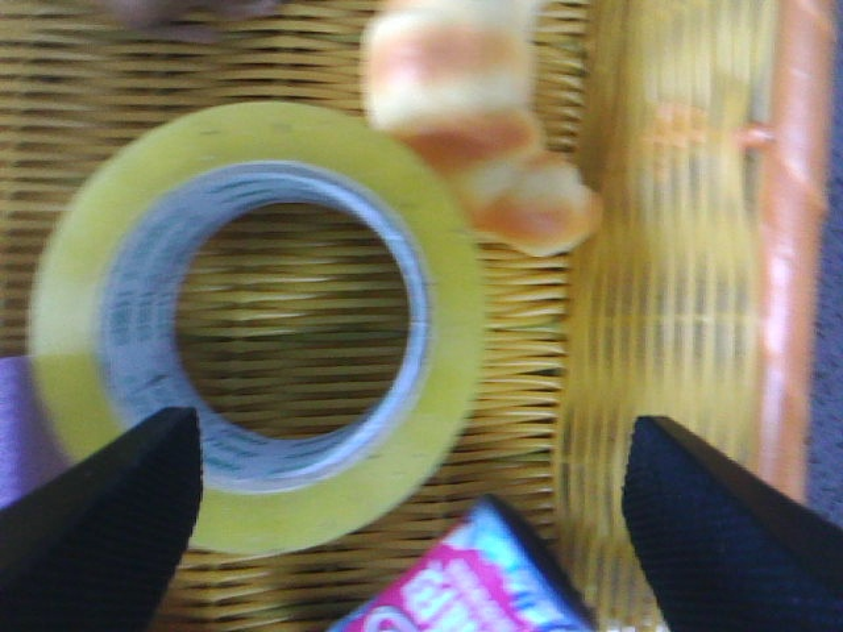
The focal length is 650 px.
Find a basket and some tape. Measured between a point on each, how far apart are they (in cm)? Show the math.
Basket: pixel (680, 312), depth ≈ 18.5 cm
Tape: pixel (115, 262), depth ≈ 16.1 cm
Offset in the image plane ≈ 15.0 cm
Depth offset = 18.5 - 16.1 = 2.4 cm
Total distance = √(offset in the image plane² + depth offset²) = √(15.0² + 2.4²) = 15.2 cm
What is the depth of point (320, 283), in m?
0.214
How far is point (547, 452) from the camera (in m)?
0.217
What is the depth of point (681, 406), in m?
0.183
